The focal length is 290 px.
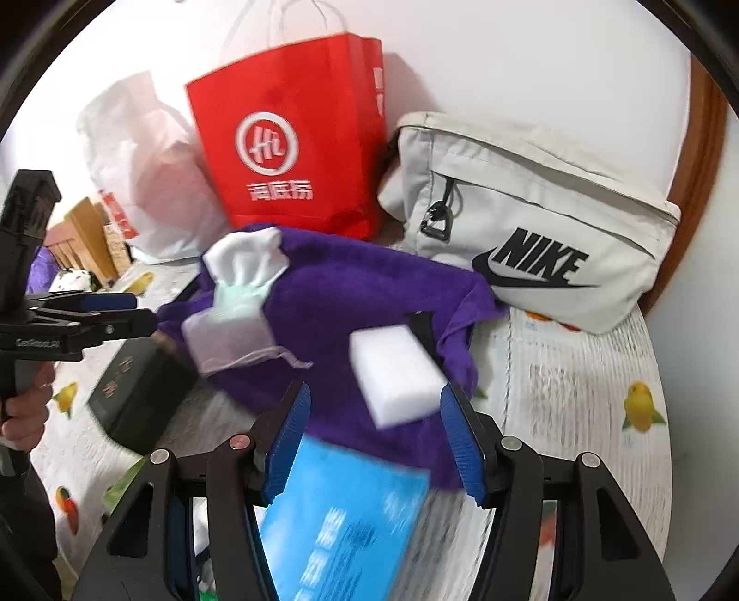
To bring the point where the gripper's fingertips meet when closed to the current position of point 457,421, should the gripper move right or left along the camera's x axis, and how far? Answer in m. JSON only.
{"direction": "right", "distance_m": 0.028}

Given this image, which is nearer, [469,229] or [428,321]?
[469,229]

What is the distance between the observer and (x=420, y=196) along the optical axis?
0.914 feet

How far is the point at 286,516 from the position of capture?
0.130m

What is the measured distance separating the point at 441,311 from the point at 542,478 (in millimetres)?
237

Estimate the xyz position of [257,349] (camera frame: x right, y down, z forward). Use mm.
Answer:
(-116, 35, 261)

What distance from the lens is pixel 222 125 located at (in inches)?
10.07

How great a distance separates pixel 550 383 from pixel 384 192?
0.901ft

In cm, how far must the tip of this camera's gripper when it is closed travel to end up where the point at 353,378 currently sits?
11.8

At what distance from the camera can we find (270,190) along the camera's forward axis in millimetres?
323

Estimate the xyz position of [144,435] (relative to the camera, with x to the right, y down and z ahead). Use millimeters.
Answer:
(-222, 117, 187)

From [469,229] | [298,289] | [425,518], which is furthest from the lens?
[298,289]

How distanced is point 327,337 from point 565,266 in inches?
9.68

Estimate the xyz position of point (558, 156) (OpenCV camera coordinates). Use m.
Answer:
(0.171, -0.147, 0.196)

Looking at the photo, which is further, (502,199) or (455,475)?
(502,199)

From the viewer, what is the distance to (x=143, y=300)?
0.342m

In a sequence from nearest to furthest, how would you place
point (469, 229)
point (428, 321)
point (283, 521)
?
point (283, 521), point (469, 229), point (428, 321)

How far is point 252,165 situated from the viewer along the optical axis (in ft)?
0.976

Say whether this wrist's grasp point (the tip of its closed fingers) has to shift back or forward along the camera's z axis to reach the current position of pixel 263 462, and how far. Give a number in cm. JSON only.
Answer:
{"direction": "back", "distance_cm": 6.3}

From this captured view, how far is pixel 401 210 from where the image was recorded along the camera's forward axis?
1.037ft

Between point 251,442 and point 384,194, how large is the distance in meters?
0.303

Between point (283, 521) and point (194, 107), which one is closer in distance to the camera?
point (283, 521)

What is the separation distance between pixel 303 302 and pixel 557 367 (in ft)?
0.927

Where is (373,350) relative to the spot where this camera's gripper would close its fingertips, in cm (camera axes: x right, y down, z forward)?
(-0.2, -0.8, 9.0)

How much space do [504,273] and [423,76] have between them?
274 millimetres

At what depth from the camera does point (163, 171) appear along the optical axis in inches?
11.12

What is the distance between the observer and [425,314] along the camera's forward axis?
29.0 centimetres
